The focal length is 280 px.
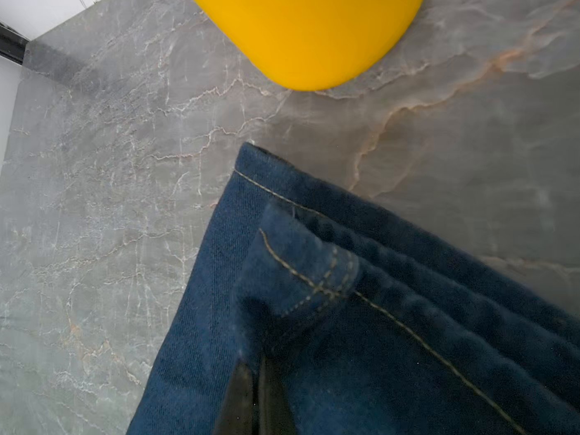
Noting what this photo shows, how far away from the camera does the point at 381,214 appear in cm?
11.5

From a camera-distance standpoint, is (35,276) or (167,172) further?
(35,276)

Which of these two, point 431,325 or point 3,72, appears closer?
point 431,325

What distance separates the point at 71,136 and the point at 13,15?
261mm

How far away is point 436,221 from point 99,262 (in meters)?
0.23

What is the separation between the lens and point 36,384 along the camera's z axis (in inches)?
8.98

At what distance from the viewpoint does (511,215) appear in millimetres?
104

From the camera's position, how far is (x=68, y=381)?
206 mm

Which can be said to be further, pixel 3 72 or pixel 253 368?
pixel 3 72

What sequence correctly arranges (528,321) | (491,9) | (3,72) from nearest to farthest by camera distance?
1. (528,321)
2. (491,9)
3. (3,72)

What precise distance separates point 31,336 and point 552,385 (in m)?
0.37

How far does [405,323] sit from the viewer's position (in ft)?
0.34

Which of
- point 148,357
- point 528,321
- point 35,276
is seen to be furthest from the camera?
point 35,276

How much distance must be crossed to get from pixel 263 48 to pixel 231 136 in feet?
0.23

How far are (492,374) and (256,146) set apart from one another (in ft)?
0.42

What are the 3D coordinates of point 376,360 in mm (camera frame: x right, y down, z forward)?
(30, 48, 105)

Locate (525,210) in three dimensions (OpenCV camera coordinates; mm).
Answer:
(76, -2, 102)

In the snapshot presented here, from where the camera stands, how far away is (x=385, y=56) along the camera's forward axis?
0.13 metres

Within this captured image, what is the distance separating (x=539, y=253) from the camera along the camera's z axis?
100 mm

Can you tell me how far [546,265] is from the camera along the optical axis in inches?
3.89

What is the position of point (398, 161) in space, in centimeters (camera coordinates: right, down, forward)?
(4.3, -2.1, 12.1)

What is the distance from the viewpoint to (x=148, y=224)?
0.611 ft

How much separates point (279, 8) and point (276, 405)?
0.10 m
